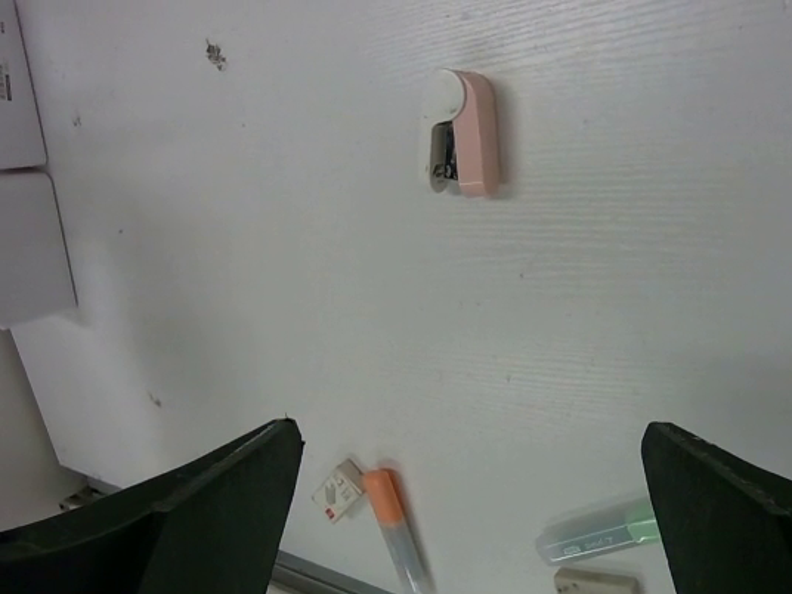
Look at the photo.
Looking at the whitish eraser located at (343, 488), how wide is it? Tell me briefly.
Maybe 2.9 cm.
